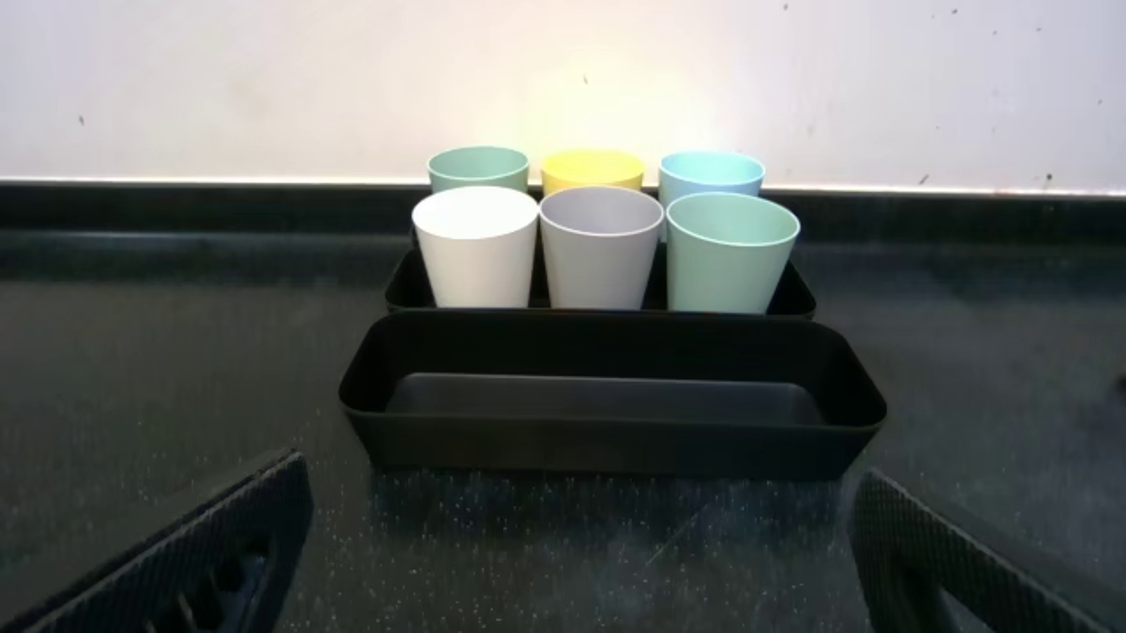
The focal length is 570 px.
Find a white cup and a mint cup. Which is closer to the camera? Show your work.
White cup: pixel (475, 220), depth ≈ 37.5 cm
Mint cup: pixel (748, 247), depth ≈ 30.2 cm
Compare the depths: 30.2 < 37.5
Closer: mint cup
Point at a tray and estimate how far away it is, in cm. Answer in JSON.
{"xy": [498, 389], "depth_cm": 34.0}
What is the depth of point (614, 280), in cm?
32.9
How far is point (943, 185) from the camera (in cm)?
46.7
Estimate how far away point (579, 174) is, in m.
0.42
